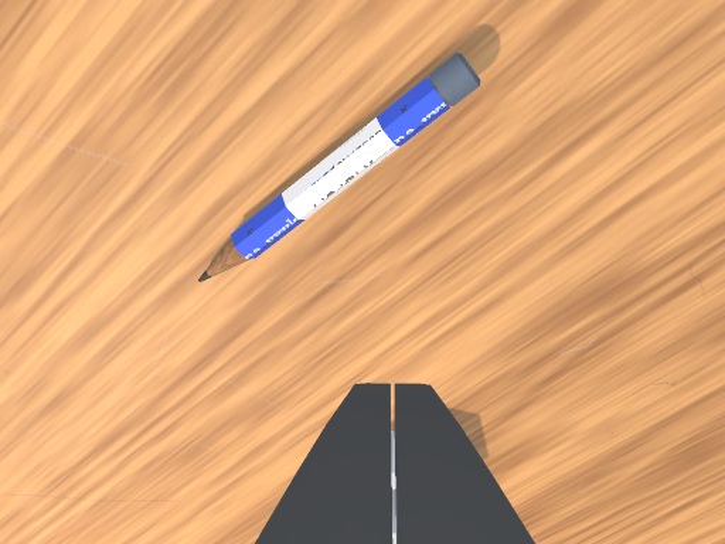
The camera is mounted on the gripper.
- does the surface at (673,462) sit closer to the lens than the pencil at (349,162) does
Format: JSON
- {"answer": false}
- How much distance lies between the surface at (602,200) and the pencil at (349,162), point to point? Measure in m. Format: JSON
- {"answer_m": 0.08}
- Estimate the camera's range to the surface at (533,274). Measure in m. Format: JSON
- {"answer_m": 0.20}
